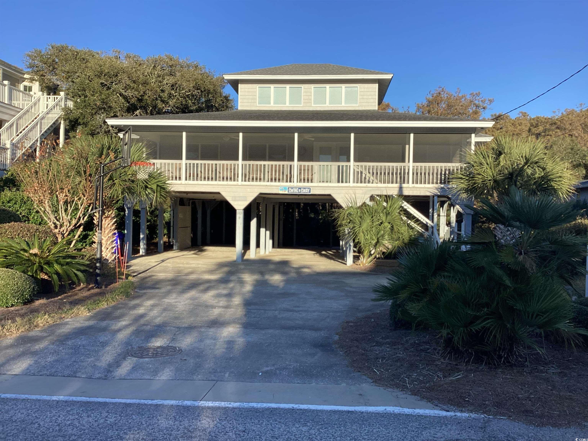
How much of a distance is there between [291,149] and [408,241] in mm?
7383

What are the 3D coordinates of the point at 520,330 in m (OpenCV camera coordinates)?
(2.49, 1.22, 5.54)

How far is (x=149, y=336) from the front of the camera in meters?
7.62

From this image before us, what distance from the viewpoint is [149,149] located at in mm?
20625

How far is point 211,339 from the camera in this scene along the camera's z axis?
297 inches

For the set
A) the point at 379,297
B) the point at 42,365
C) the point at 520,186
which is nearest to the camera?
the point at 42,365

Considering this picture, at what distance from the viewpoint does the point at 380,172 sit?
1783 centimetres

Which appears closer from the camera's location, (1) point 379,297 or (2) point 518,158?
(1) point 379,297

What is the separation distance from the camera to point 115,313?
9.16 m

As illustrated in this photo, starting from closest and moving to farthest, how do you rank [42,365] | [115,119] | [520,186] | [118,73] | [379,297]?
[42,365], [379,297], [520,186], [115,119], [118,73]

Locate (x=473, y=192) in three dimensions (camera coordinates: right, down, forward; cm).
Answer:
(495, -78, 1389)

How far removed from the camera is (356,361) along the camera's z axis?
642 centimetres

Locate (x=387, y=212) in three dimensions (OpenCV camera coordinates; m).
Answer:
(3.09, -0.27, 16.66)

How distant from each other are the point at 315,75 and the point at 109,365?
58.0ft

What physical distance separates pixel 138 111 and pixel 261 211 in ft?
37.6

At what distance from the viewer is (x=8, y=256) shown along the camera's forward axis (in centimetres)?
1041

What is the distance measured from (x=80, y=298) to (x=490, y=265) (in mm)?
8216

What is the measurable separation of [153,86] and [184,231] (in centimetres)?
996

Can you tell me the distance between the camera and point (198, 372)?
5969 millimetres

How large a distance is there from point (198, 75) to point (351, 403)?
27.7 metres

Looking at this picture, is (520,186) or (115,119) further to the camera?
(115,119)

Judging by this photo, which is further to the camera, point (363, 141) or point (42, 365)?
point (363, 141)

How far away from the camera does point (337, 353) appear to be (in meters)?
6.83
